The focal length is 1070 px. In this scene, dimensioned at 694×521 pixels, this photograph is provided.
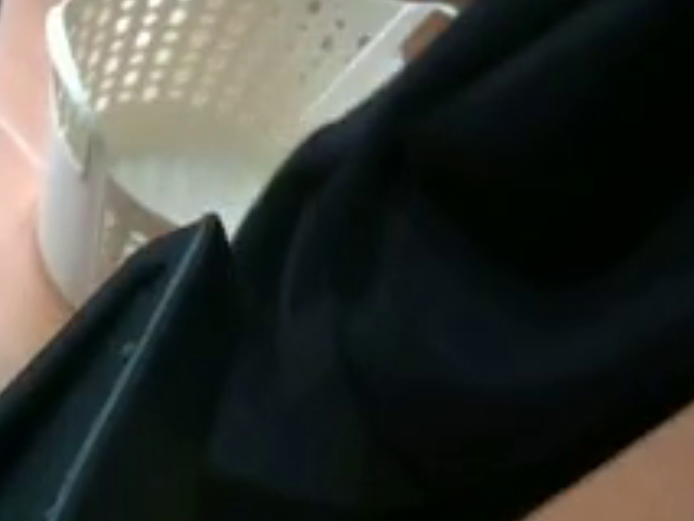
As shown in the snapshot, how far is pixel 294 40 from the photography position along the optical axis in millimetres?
1309

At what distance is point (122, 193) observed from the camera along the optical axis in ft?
3.17

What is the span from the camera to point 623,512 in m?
1.42

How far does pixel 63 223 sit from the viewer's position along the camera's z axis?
1.15 meters
